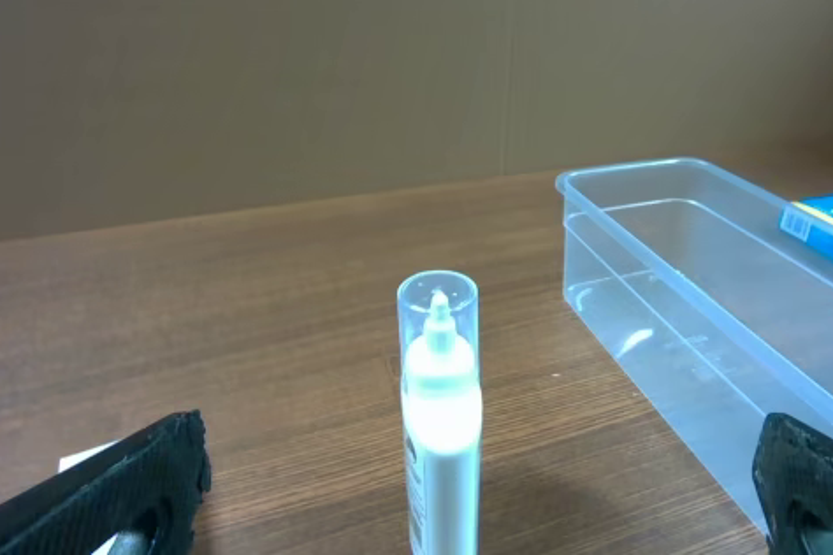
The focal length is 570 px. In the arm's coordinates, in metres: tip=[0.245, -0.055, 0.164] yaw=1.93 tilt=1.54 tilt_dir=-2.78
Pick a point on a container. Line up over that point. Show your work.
Container: pixel (742, 327)
Where the gripper would land: below the image
Gap right in the image ≈ 0.114 m
Gap up in the image ≈ 0.136 m
Image right, in the arm's axes = (cos(yaw), sin(yaw)) = (cos(1.93), sin(1.93)) = (-0.352, 0.936)
Image up, in the arm's axes = (-sin(yaw), cos(yaw)) = (-0.936, -0.352)
Move = gap right × image right + gap up × image up = 0.114 × (-0.352, 0.936) + 0.136 × (-0.936, -0.352) = (-0.167, 0.059) m
Goal = tip + move = (0.245, -0.055) + (-0.167, 0.059) = (0.078, 0.004) m
Length of the move = √((-0.167)² + 0.059²) = 0.177 m
Lined up to begin with (within 0.02 m)? 0.177 ≥ 0.02, so no
